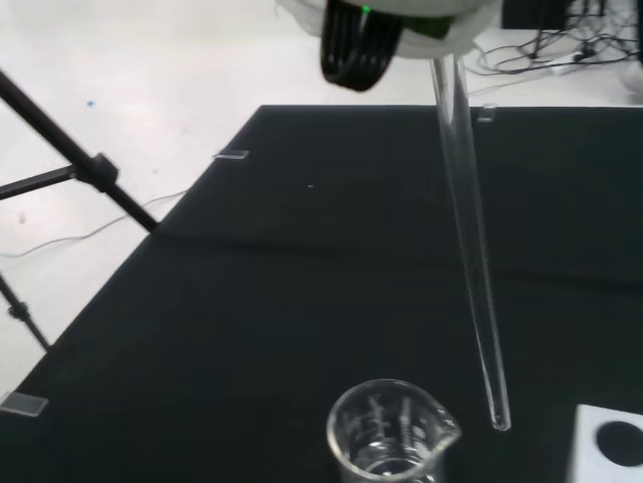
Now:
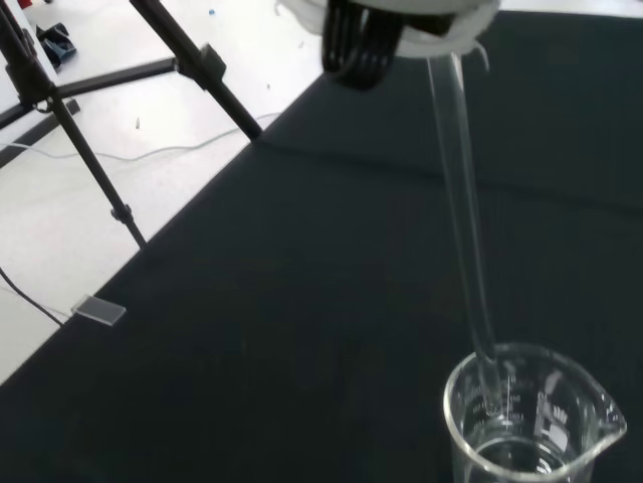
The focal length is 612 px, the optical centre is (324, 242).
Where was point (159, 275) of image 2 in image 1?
[74, 366]
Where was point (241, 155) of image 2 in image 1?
[141, 247]
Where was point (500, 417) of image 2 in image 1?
[377, 442]
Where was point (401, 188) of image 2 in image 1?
[287, 265]
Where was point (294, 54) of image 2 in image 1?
[180, 139]
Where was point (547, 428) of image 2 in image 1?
[412, 445]
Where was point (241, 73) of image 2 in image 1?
[127, 160]
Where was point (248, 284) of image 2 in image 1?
[160, 364]
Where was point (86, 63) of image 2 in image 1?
out of view
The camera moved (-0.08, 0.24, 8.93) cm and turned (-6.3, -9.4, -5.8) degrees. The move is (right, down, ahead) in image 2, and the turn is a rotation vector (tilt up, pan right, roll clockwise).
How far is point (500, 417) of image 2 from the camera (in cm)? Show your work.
Match in image 1: (377, 442)
Lens distortion: small
Without the rotation = (377, 442) rotated by (6.3, 9.4, 5.8) degrees = (460, 383)
Disparity in x = 460 - 500 = -40 px
Pixels from centre = 460 - 324 = 136 px
Depth = (focal length · move right - pixels from centre · move ahead) / disparity = (612 · (-0.08) - 136 · 8.93) / (-40) = (-48.96 - 1214.48) / (-40) = -1263.44 / (-40) = 31.6 cm
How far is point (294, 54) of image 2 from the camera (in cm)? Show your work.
Match in image 1: (180, 139)
Lens distortion: small
Without the rotation = (180, 139) rotated by (6.3, 9.4, 5.8) degrees = (295, 62)
Disparity in y = 62 - 54 = 8 px, too small to triangulate
Depth by eye ≈ 251.4 cm
